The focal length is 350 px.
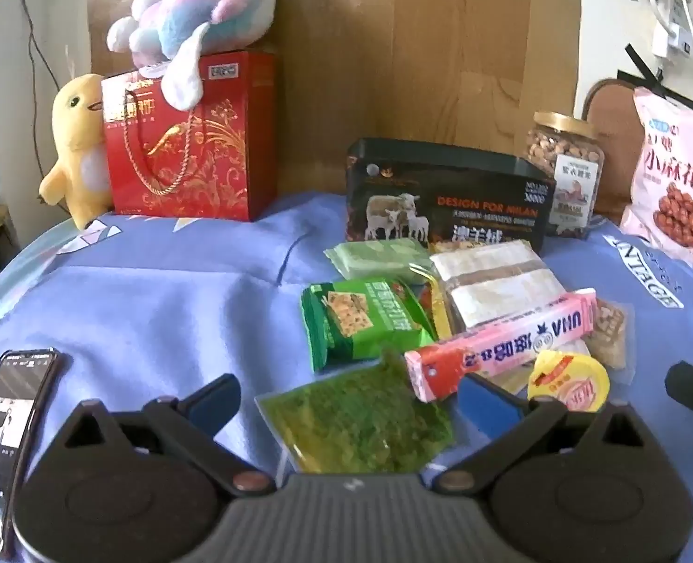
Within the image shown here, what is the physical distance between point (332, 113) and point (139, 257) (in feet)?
1.006

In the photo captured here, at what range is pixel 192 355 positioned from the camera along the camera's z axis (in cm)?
20.6

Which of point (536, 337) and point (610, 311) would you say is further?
point (610, 311)

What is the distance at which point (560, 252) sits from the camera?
339 mm

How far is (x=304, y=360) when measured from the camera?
0.676 ft

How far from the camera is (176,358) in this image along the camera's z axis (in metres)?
0.203

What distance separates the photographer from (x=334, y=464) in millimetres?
140

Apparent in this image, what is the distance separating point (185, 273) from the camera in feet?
0.915

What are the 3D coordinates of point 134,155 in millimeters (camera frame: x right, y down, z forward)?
(-261, -158, 351)

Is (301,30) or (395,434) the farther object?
(301,30)

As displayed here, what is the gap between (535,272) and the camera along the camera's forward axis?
0.212 metres

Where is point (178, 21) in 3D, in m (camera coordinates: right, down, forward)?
(-0.171, -0.266, 0.246)

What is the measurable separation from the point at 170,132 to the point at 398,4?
0.322 metres

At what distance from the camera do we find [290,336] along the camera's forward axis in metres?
0.224

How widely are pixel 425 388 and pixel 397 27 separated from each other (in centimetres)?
42.7

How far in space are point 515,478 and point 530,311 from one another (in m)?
0.147

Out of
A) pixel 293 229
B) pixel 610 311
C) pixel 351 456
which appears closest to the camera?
pixel 351 456

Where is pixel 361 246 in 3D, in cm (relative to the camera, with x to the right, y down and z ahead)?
(1.2, -2.9, 28.6)

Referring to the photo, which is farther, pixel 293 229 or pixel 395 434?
pixel 293 229

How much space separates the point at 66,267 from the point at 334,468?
36.1 centimetres

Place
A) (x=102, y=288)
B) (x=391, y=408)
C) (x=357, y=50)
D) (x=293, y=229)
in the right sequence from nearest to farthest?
1. (x=391, y=408)
2. (x=102, y=288)
3. (x=293, y=229)
4. (x=357, y=50)

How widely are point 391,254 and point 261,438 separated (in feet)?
0.554

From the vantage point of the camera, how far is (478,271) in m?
0.218
